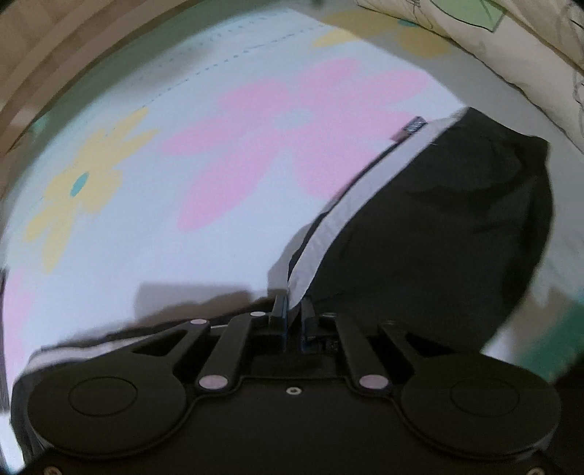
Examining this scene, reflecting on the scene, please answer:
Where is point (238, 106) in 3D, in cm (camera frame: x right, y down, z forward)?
(-6.5, -15.0, 26.8)

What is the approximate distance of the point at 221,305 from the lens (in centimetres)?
18.5

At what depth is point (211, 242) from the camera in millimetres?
207

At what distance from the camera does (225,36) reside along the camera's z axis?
37.4cm

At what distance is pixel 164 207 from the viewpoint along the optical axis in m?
0.236

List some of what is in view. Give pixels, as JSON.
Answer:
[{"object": "cream pillow", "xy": [511, 48]}, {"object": "small dark label", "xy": [414, 126]}]

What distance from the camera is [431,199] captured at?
0.154 m

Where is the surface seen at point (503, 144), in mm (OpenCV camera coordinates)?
(162, -78, 160)

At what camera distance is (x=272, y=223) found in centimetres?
20.1

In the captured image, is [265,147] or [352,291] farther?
[265,147]

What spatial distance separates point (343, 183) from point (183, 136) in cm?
19.4

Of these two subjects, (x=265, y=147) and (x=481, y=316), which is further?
(x=265, y=147)

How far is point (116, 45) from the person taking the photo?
0.543 metres

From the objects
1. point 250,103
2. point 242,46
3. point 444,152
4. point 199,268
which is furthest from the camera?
point 242,46

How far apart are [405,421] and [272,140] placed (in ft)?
0.772

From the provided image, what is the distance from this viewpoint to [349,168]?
204 mm

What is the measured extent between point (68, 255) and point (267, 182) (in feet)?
0.913

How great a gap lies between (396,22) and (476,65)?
0.481 ft
